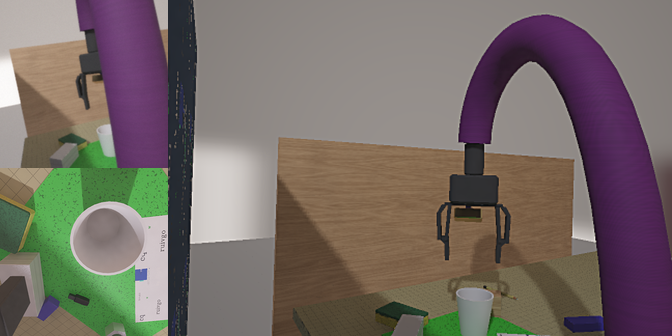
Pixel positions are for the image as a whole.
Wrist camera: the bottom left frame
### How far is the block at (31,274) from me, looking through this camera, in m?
approx. 0.217 metres

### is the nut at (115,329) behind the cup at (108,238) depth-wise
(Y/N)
Y

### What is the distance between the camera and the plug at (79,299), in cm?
approx. 26.9 centimetres

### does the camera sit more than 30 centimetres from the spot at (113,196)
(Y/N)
N

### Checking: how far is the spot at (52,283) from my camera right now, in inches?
approx. 10.7 inches

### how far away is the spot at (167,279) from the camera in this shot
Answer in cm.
approx. 26.0 centimetres

